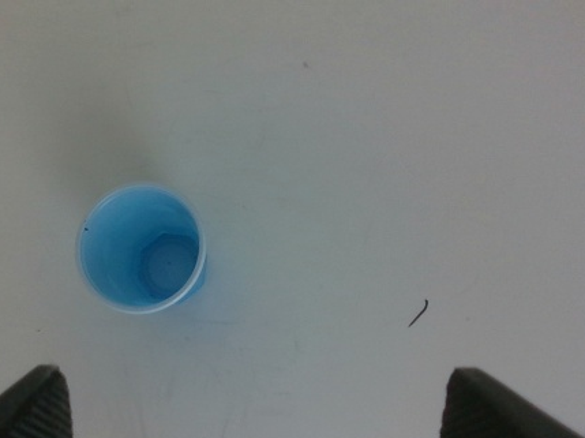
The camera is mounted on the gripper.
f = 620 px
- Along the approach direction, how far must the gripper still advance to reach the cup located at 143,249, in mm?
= 281
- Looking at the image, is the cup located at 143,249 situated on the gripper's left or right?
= left
